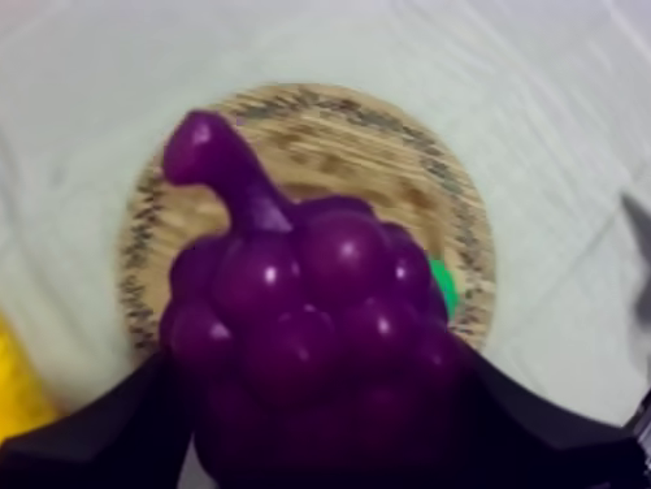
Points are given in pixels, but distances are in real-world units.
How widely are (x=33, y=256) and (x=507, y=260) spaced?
43.3 centimetres

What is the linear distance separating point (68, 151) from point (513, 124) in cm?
44.3

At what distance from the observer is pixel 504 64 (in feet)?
1.662

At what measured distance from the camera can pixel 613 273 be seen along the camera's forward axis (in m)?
0.464

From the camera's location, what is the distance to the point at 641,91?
53.5 centimetres

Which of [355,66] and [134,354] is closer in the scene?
[134,354]

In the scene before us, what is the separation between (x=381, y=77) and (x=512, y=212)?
0.604ft

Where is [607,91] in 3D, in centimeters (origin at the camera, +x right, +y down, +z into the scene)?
(34.6, -18.5, 52.4)

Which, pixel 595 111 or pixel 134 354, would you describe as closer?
pixel 134 354

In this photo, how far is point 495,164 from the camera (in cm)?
47.3

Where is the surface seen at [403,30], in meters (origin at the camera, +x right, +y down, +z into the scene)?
(0.085, -0.227, 0.498)

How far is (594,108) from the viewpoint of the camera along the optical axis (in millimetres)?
513

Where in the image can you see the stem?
(208, 148)

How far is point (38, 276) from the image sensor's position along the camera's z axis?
390 mm

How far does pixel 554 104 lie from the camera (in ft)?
1.653

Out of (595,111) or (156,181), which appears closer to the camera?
(156,181)

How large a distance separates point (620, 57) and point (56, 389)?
73.8 centimetres

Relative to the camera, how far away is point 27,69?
433 mm
